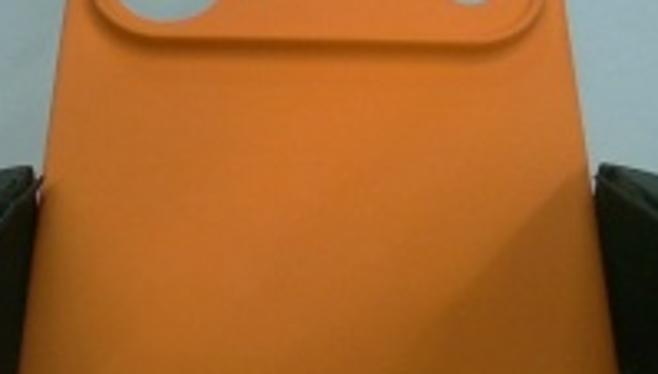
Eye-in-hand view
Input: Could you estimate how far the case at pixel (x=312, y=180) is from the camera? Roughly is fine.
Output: 9 centimeters
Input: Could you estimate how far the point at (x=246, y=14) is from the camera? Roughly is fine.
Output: 9 centimeters
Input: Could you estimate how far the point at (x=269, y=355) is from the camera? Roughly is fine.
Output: 8 centimeters
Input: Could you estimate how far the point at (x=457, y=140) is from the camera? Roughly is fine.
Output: 9 centimeters
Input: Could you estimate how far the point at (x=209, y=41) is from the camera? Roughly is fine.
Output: 9 centimeters
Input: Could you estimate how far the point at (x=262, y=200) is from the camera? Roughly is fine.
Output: 9 centimeters
